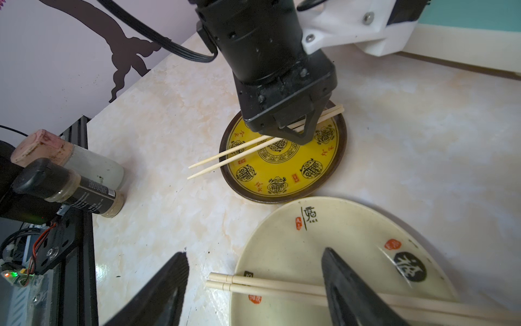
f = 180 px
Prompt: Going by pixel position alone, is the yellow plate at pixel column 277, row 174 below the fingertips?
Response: No.

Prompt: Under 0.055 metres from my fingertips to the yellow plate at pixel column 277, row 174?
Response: No.

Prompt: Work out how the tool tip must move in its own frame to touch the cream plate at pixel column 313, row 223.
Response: Right 0.054 metres, down 0.037 metres and forward 0.062 metres.

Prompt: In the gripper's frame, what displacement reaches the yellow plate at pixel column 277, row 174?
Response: Right 0.025 metres, down 0.022 metres and forward 0.115 metres.

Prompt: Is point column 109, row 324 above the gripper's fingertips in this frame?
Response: No.

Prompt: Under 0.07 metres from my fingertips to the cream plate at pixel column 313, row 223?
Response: No.

